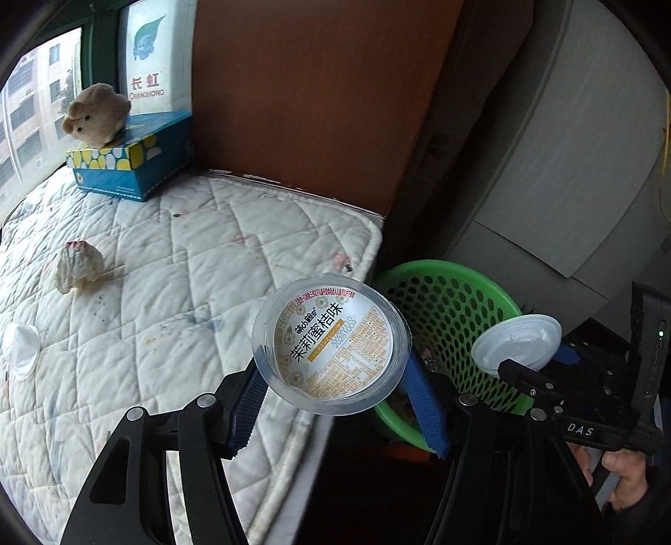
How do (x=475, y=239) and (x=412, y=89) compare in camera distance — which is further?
(x=475, y=239)

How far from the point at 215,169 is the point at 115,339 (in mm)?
279

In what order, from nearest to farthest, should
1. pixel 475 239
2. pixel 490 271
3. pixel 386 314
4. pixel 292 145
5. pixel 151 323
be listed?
pixel 386 314 < pixel 151 323 < pixel 292 145 < pixel 475 239 < pixel 490 271

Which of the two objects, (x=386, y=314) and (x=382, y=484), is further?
(x=382, y=484)

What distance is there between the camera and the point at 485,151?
0.46 m

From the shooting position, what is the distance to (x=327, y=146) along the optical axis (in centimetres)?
27.3

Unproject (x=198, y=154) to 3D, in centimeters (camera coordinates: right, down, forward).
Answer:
(-20.7, -19.9, 31.6)

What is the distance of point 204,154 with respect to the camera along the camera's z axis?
31.4cm

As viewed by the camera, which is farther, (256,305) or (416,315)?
(416,315)

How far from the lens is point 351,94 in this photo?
21.6 cm

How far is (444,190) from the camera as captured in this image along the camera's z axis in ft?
2.15

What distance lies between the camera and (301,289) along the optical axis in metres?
0.13

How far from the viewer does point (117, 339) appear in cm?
16.8

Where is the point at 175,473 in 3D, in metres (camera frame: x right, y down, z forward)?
(-0.114, 0.135, 0.120)

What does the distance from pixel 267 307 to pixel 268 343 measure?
19 millimetres

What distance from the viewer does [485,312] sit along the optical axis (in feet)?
1.22

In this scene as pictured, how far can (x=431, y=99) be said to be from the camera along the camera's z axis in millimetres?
198

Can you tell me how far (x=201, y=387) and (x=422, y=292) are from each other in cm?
34.2

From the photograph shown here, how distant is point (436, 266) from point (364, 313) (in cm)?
28.0

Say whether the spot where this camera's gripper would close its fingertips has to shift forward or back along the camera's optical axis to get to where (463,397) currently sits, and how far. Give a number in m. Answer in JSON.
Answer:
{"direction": "back", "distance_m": 0.055}

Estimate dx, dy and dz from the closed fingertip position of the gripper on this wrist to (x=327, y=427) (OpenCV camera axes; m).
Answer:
(-0.005, 0.072, 0.042)

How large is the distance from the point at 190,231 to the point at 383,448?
1.583 feet

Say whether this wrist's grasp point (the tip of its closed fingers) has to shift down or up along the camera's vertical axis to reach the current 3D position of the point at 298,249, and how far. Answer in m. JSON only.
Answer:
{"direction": "up", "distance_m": 0.071}

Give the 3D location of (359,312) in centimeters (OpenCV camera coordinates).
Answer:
(1.2, 1.3, 12.6)

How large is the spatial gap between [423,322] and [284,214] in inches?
12.38

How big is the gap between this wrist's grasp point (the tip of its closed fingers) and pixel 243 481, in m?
0.12

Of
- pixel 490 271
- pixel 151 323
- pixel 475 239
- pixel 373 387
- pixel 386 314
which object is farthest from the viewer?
pixel 490 271
